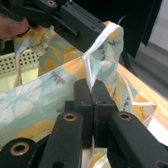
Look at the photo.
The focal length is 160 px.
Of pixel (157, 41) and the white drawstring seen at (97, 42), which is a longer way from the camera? pixel (157, 41)
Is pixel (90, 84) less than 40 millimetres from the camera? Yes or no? No
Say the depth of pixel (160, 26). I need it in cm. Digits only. 172
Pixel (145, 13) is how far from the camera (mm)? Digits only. 1298
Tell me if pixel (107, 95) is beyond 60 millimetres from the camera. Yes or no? Yes
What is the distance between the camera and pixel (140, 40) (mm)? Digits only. 1449
